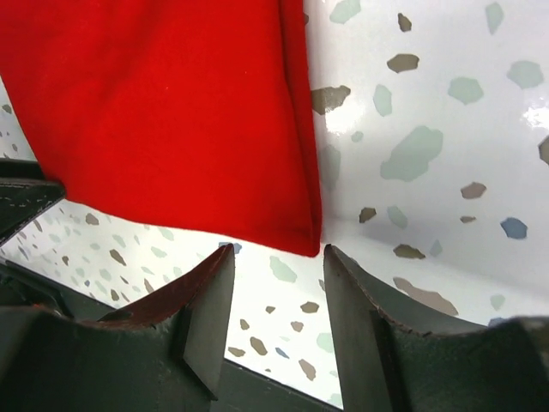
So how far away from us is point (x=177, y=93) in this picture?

Its depth is about 16.1 centimeters.

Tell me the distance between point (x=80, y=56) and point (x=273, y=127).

12.3 centimeters

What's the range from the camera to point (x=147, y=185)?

Looks like 20.1 centimeters.

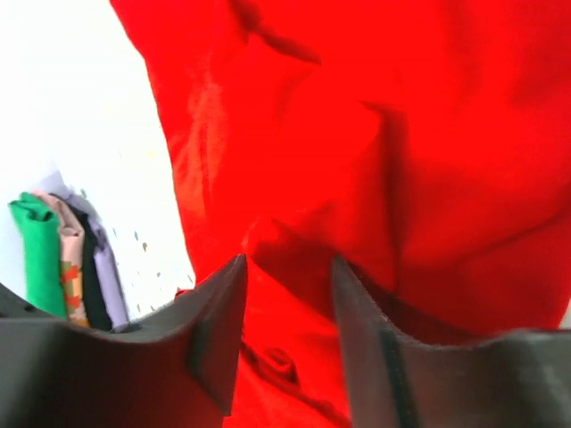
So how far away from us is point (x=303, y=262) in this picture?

Its depth is about 14.5 centimeters.

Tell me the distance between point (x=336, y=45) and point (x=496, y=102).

5.3 centimeters

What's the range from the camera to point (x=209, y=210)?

Looks like 18.0 centimeters.

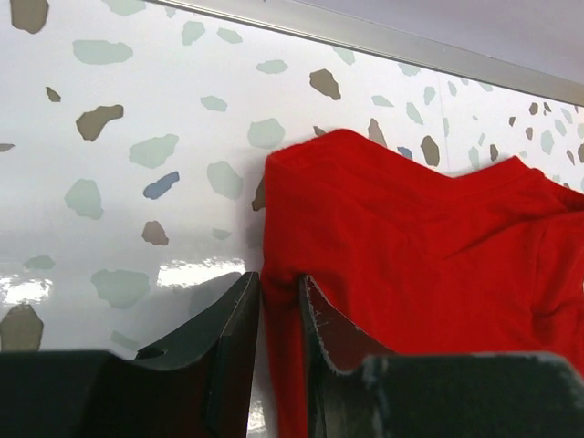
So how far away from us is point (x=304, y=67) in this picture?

Its depth is about 18.3 centimeters.

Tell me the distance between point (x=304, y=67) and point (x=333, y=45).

2.8 centimeters

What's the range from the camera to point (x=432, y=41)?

Looks like 23.0 centimeters.

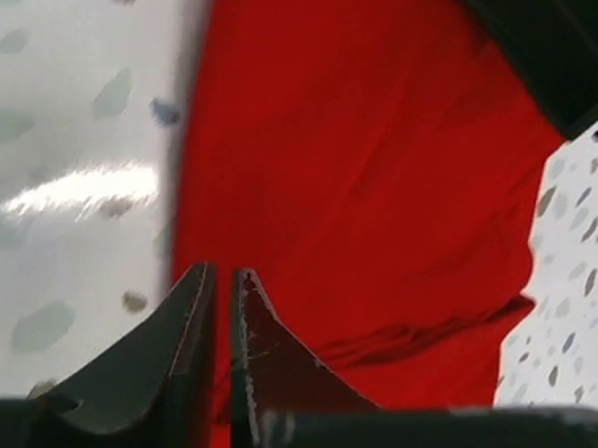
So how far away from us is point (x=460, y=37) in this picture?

Its depth is about 23.8 centimeters.

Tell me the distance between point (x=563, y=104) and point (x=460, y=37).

6.2 centimeters

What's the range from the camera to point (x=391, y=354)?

Looks like 27.4 centimeters.

